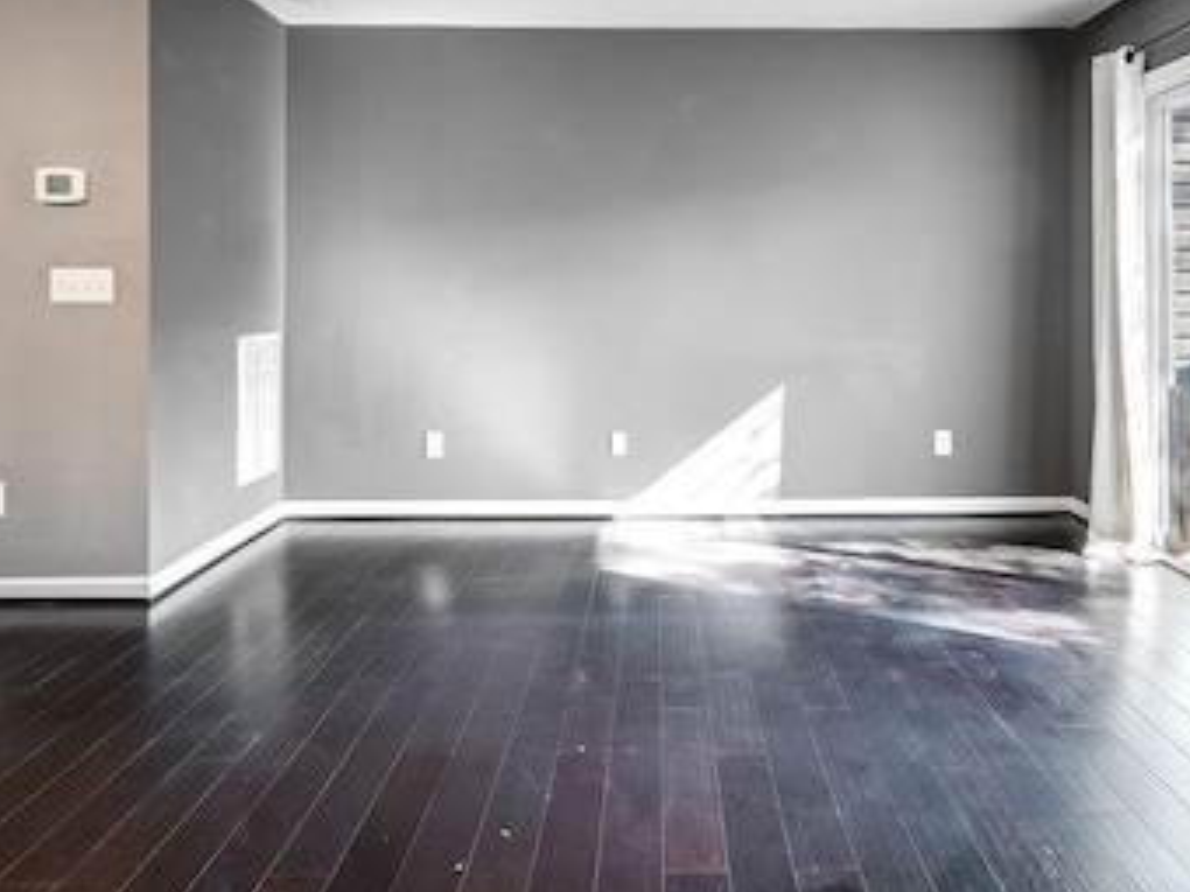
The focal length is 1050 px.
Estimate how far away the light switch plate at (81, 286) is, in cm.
386.9
